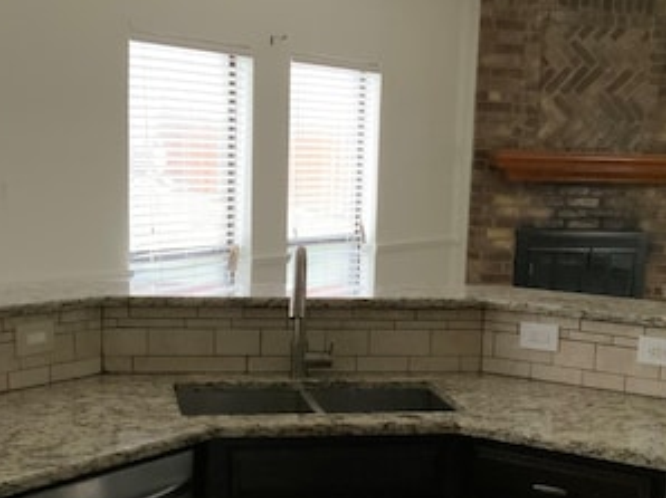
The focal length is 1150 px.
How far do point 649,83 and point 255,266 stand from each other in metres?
3.11

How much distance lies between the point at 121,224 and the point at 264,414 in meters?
2.25

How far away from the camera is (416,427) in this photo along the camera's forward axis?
2.80 m

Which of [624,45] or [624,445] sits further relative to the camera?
[624,45]

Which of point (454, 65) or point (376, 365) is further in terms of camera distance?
point (454, 65)

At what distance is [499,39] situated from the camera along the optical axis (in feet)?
23.7

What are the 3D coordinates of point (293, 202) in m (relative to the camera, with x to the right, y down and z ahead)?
(-0.21, -0.24, 6.17)

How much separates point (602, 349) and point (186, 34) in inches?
112

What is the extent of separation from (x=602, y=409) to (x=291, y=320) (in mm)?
892

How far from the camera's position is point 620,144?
745 cm

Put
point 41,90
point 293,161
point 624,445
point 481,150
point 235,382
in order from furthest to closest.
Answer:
point 481,150
point 293,161
point 41,90
point 235,382
point 624,445

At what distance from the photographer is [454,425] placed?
281 centimetres

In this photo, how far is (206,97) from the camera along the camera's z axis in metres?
5.56

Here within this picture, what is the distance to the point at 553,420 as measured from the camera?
2862 millimetres

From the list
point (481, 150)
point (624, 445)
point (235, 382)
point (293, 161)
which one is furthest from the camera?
point (481, 150)

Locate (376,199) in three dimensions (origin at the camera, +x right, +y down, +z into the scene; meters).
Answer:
(0.25, -0.28, 6.67)

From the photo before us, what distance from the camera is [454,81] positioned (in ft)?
23.5

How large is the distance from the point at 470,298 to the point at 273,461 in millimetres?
937

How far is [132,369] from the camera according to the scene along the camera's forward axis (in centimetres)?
325

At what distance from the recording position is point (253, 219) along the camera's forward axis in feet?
19.1

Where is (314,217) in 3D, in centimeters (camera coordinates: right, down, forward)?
(-10, -17, 632)

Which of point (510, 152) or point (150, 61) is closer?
point (150, 61)

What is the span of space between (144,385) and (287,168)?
9.87 ft
